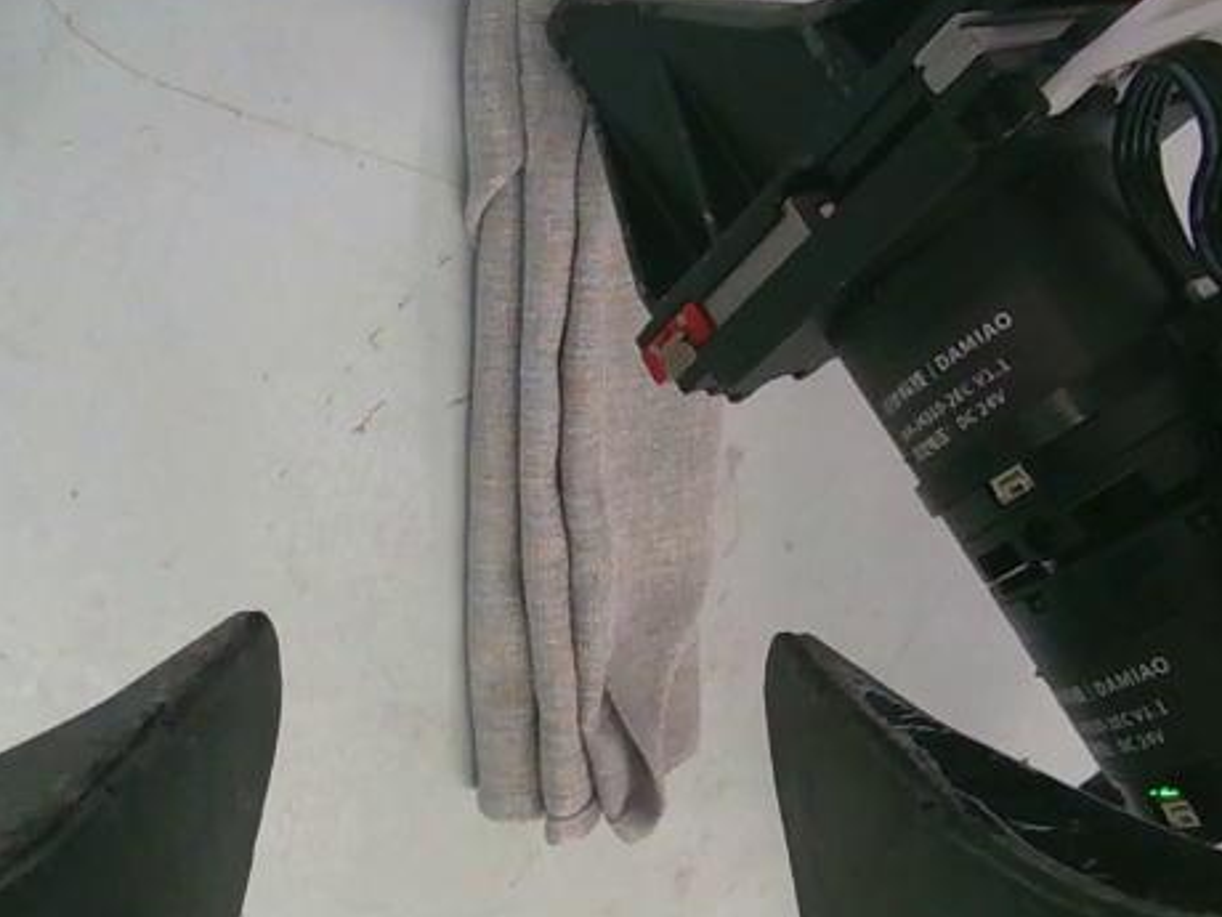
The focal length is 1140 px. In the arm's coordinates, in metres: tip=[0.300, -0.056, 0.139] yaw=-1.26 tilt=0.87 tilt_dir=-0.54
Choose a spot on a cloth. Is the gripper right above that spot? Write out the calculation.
Cloth: pixel (593, 442)
Going straight down, the gripper lands at: (109, 444)
Error right in the picture ≈ 0.121 m
Error up in the picture ≈ -0.019 m
Picture right, in the arm's axes = (cos(yaw), sin(yaw)) = (cos(-1.26), sin(-1.26)) = (0.306, -0.952)
Picture up, in the arm's axes = (-sin(yaw), cos(yaw)) = (0.952, 0.306)
Move = error right * picture right + error up * picture up = 0.121 * (0.306, -0.952) + (-0.019) * (0.952, 0.306) = (0.019, -0.121) m
New position = tip + move = (0.300, -0.056) + (0.019, -0.121) = (0.319, -0.177) m
Distance to move = sqrt(0.019^2 + (-0.121)^2) = 0.122 m
Lined up (within 0.02 m)? 0.122 >= 0.02, so no
